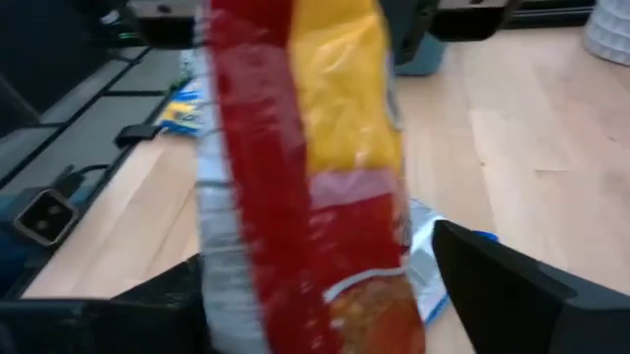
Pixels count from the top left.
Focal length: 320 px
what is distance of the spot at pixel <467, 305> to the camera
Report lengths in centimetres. 8.6
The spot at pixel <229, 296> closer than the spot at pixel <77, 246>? Yes
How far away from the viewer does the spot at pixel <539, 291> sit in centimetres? 6.1
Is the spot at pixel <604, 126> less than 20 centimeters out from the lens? No
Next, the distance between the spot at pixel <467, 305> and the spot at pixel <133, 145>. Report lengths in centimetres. 43.9
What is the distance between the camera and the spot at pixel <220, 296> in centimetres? 6.1
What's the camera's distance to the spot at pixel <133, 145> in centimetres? 41.5
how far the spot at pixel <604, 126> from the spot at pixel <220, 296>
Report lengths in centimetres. 43.4
